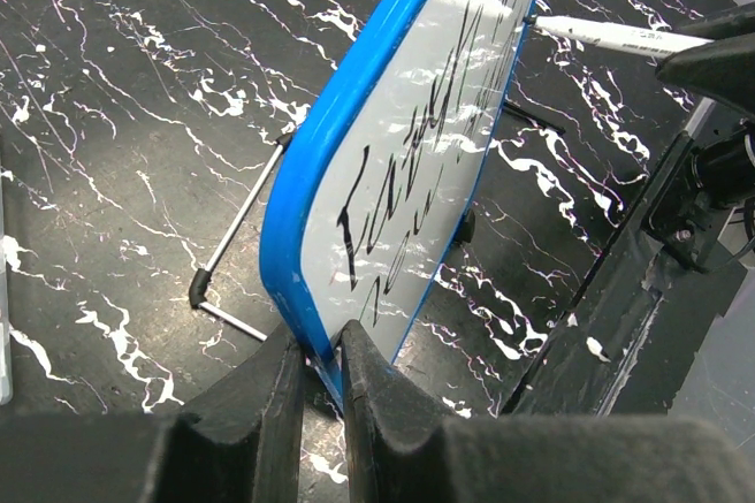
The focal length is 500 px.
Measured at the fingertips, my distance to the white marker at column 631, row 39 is 20 centimeters.
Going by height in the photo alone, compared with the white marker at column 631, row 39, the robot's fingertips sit lower.
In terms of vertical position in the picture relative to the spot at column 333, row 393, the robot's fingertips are further up.
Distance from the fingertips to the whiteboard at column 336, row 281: 4 centimeters.
